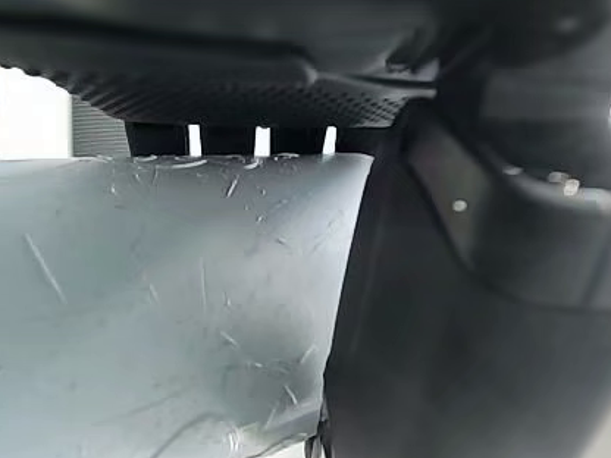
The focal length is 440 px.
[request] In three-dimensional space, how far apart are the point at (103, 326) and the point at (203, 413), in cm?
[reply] 2.4 cm.
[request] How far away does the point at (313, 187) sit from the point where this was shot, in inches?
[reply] 3.6 in.
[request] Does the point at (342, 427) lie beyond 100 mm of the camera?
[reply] No.
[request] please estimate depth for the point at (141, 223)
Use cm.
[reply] 7.2 cm.
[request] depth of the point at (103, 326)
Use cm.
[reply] 6.6 cm.
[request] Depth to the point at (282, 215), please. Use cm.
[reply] 8.6 cm.
